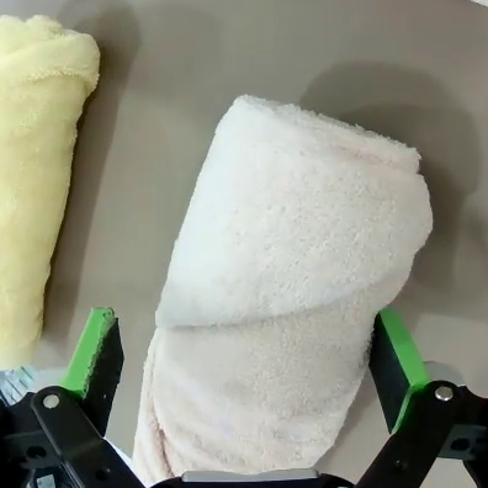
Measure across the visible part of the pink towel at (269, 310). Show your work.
Real span ≈ 6.6 cm
Opposite edges: (167, 274), (368, 345)
Apparent span = √((368 - 167)² + (345 - 274)²) = 213 px
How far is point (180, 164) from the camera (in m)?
0.211
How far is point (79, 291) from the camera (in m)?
0.257
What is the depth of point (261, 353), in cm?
12.5
